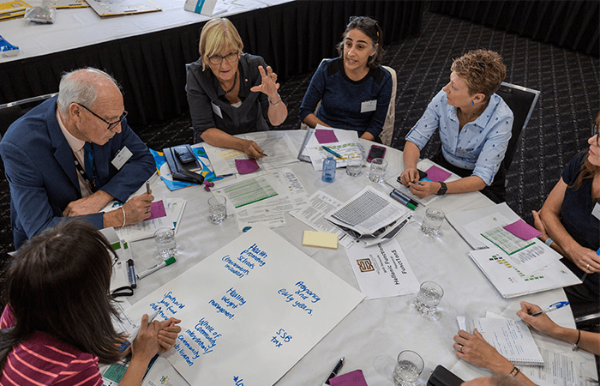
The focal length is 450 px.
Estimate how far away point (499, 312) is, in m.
1.098
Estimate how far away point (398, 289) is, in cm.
114.0
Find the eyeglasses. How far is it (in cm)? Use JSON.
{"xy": [105, 121], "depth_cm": 129.8}
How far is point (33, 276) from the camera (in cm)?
78.4
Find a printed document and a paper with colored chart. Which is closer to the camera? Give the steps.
Printed document: pixel (368, 213), depth ≈ 135.3 cm
Paper with colored chart: pixel (519, 278), depth ≈ 116.3 cm
Comparison: 116.3 < 135.3
Closer: paper with colored chart
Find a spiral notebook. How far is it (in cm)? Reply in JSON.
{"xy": [506, 338], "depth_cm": 103.4}
